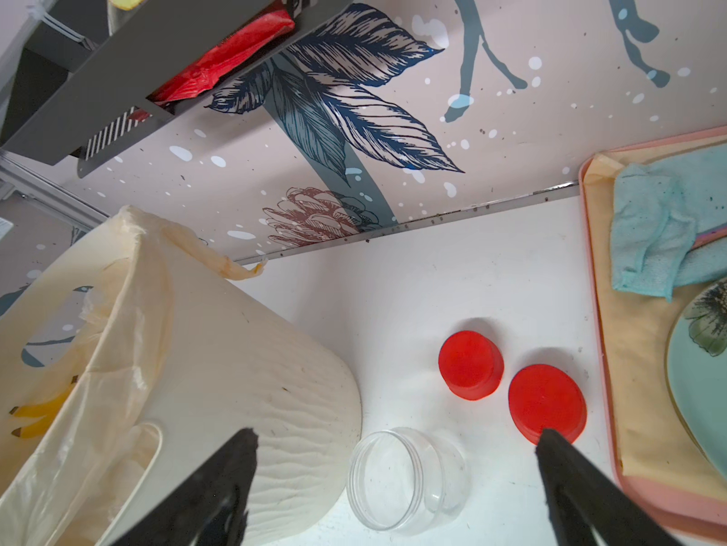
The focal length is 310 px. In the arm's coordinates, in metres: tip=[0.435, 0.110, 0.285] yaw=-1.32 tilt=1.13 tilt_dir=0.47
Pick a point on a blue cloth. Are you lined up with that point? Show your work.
Blue cloth: at (649, 227)
Going straight down, the gripper lands at: (514, 486)
Error right in the picture ≈ 0.191 m
Error up in the picture ≈ 0.214 m
Picture right, in the arm's axes = (cos(yaw), sin(yaw)) = (cos(-1.32), sin(-1.32)) = (0.248, -0.969)
Picture up, in the arm's axes = (-sin(yaw), cos(yaw)) = (0.969, 0.248)
Move = error right * picture right + error up * picture up = 0.191 * (0.248, -0.969) + 0.214 * (0.969, 0.248) = (0.255, -0.132) m
Target = tip + move = (0.435, 0.110) + (0.255, -0.132) = (0.690, -0.022) m
Distance to move = sqrt(0.255^2 + (-0.132)^2) = 0.287 m
Lined up (within 0.02 m)? 0.287 >= 0.02, so no
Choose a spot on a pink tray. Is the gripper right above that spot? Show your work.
Pink tray: at (647, 496)
Going straight down, the gripper lands at: (514, 486)
Error right in the picture ≈ 0.104 m
Error up in the picture ≈ -0.008 m
Picture right, in the arm's axes = (cos(yaw), sin(yaw)) = (cos(-1.32), sin(-1.32)) = (0.248, -0.969)
Picture up, in the arm's axes = (-sin(yaw), cos(yaw)) = (0.969, 0.248)
Move = error right * picture right + error up * picture up = 0.104 * (0.248, -0.969) + (-0.008) * (0.969, 0.248) = (0.018, -0.103) m
Target = tip + move = (0.435, 0.110) + (0.018, -0.103) = (0.453, 0.007) m
Distance to move = sqrt(0.018^2 + (-0.103)^2) = 0.105 m
Lined up (within 0.02 m)? 0.105 >= 0.02, so no
